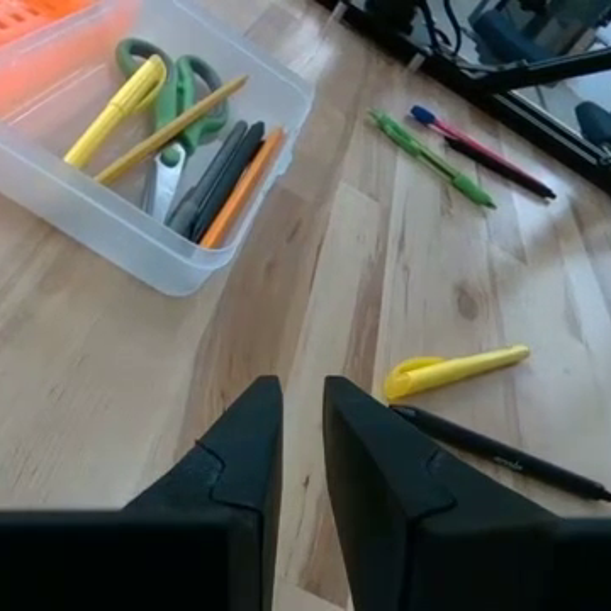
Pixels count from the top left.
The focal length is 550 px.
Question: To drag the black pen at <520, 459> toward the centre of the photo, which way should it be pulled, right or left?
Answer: left

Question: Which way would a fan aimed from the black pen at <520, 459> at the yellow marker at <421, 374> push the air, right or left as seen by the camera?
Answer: left

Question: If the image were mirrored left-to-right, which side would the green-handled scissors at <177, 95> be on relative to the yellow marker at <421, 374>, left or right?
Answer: right

